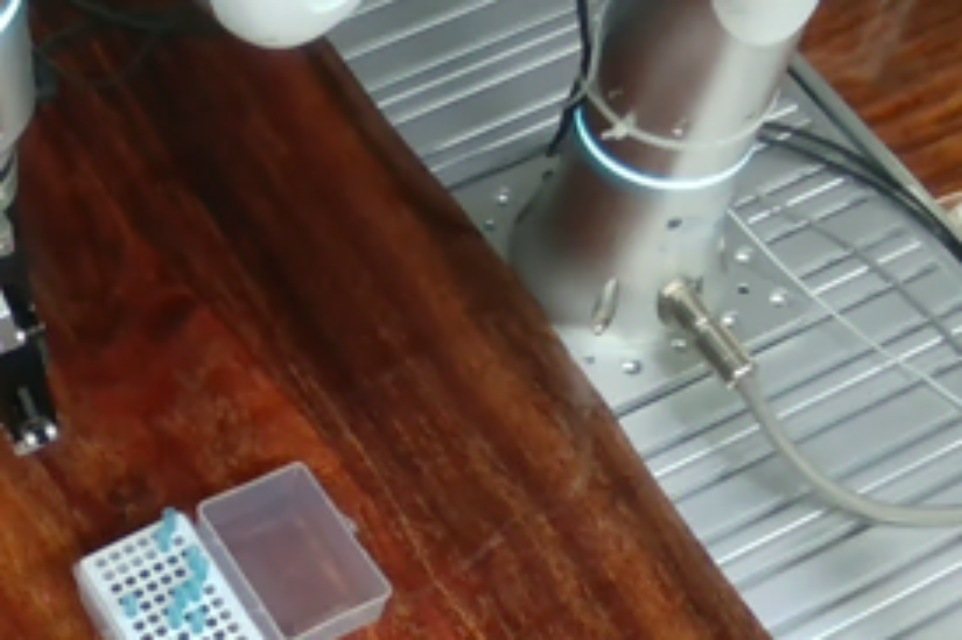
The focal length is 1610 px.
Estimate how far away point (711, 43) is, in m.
0.969
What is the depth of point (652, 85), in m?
1.014
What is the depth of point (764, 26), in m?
0.957
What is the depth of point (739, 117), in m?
1.031
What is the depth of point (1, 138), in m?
0.742
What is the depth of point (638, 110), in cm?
103.6
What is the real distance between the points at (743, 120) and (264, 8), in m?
0.517
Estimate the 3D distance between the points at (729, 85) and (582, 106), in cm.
11.8
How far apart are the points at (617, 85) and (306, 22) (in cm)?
45.0
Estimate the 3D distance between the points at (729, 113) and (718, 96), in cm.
2.1
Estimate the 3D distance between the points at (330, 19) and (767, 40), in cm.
42.8
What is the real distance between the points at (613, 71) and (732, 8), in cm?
10.6
